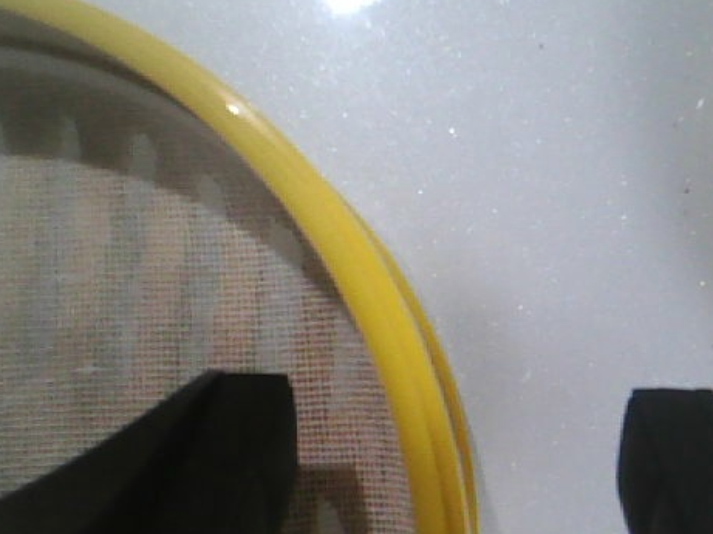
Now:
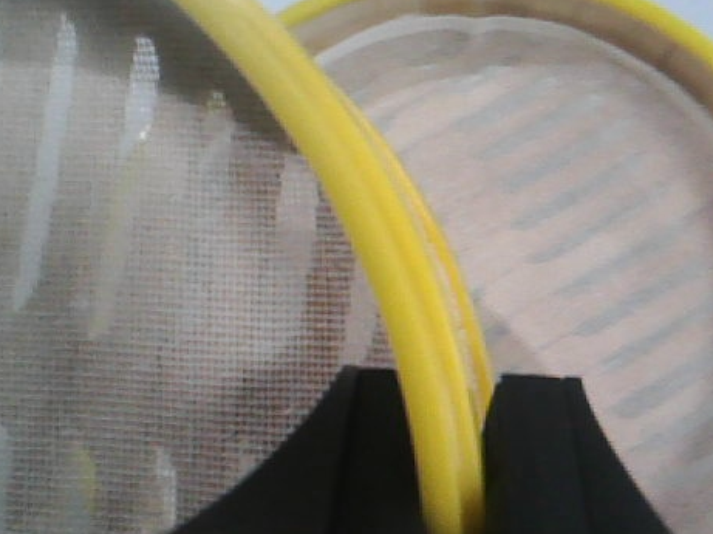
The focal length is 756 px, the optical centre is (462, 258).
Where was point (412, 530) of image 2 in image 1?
on the gripper
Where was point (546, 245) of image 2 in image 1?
out of view
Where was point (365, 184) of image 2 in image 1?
moved
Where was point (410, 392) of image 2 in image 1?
moved
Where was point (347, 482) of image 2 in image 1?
on the gripper
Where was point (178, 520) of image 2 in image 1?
out of view
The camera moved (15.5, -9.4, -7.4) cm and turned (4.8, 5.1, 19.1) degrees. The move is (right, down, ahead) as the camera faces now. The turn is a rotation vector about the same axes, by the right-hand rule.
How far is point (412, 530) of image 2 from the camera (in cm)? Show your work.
In image 1: it moves with the camera, so can't triangulate
Estimated depth ≈ 8.1 cm
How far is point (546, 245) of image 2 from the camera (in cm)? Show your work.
In image 1: out of view, so can't triangulate
Estimated depth ≈ 26.0 cm
